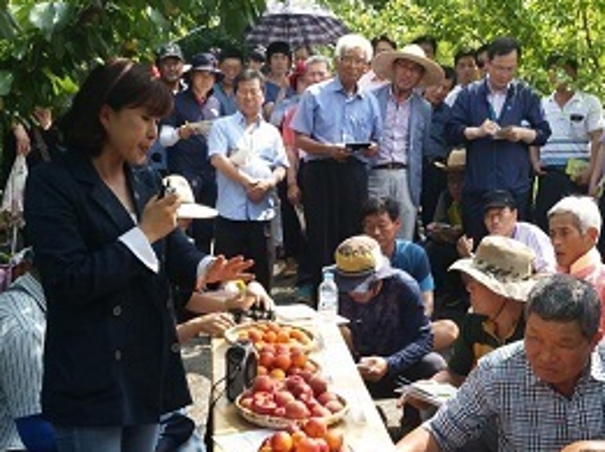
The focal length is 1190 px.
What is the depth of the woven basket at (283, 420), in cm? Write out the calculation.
Edges: (237, 412), (348, 410)
Actual size ≈ 37.2 cm
Size in pixels = sqrt((348 - 237)^2 + (412 - 410)^2) = 111 px
Distance from the camera = focal length * actual size / size in pixels = 1190 * 37.2 / 111 = 398.8 cm
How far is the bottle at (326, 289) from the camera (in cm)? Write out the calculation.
Edges: (327, 266), (327, 318)
Actual size ≈ 26.1 cm
Size in pixels = 318 - 266 = 52 px
Distance from the camera = focal length * actual size / size in pixels = 1190 * 26.1 / 52 = 597.3 cm
